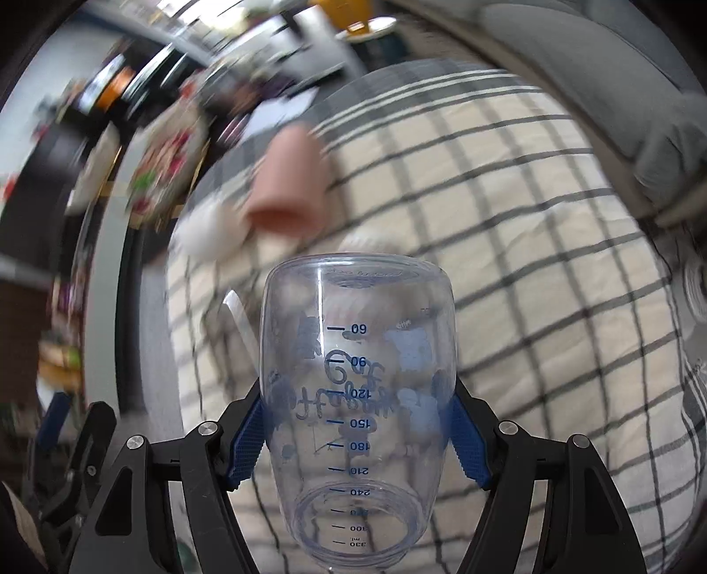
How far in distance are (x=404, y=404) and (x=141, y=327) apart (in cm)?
167.6

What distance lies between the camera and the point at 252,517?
0.225m

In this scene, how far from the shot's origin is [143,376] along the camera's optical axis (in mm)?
1117

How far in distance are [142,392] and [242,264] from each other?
1439 mm

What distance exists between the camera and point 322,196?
23.2 cm

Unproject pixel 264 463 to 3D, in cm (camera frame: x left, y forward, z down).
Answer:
(9.4, 23.4, 16.4)

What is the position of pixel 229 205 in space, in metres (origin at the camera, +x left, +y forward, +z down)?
(0.138, 0.260, -0.107)

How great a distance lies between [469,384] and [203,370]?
0.287 metres

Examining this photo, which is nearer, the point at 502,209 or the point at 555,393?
the point at 555,393

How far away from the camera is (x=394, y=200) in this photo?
0.240 metres

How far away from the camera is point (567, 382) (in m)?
0.162

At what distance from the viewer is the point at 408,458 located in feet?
0.269

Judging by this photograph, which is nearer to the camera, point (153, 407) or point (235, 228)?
point (235, 228)

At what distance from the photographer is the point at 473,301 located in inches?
7.95

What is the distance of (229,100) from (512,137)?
0.643 m

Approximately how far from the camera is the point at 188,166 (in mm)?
412

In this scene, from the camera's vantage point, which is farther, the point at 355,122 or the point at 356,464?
the point at 355,122
